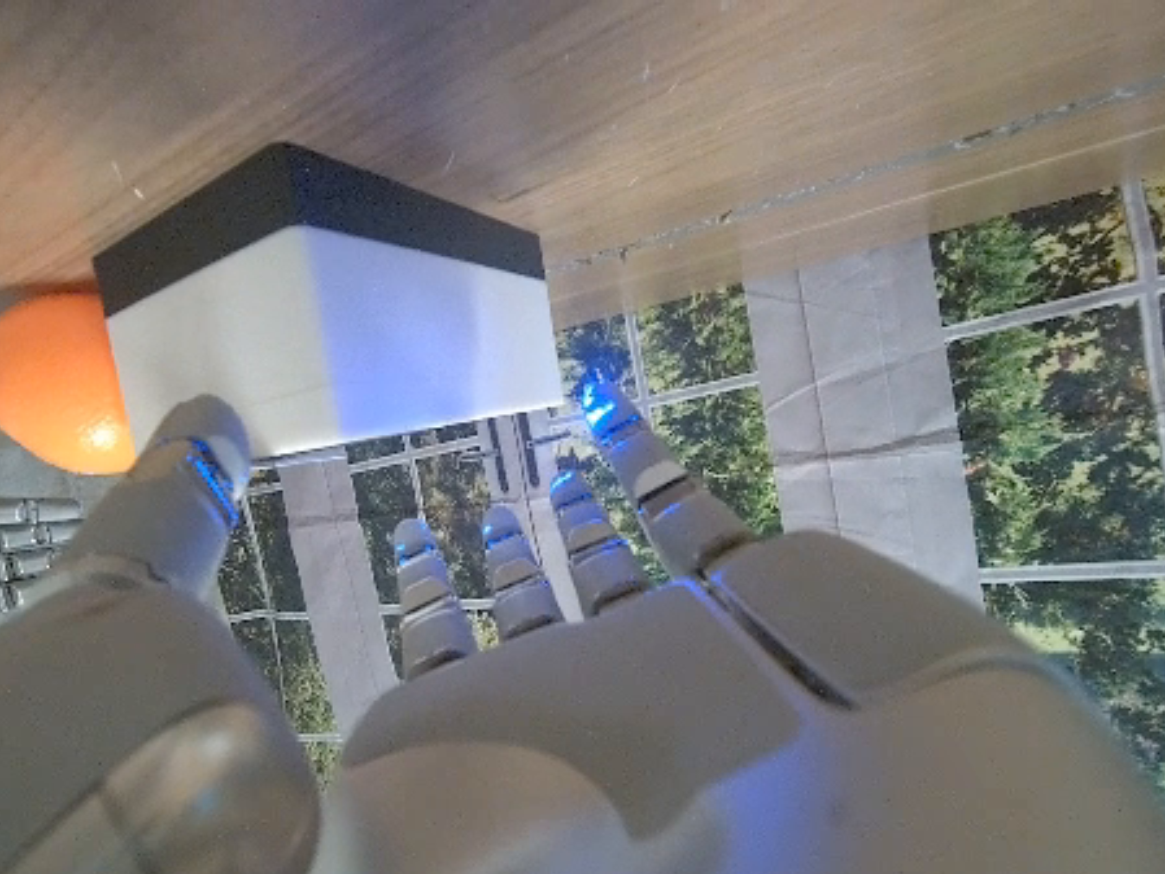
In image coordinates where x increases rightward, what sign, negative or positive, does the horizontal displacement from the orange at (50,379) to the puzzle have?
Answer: positive
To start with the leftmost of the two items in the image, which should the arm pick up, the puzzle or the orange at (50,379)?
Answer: the orange
